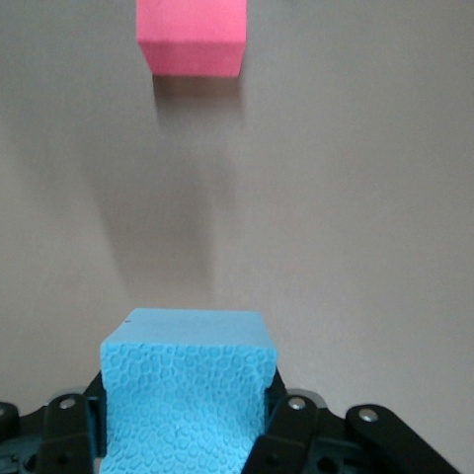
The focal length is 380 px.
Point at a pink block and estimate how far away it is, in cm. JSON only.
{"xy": [186, 37], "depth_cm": 20.4}
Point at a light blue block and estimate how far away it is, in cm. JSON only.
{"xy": [188, 374], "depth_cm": 12.0}
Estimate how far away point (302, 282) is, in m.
0.280
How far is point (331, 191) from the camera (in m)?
0.272
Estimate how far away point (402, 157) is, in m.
0.270
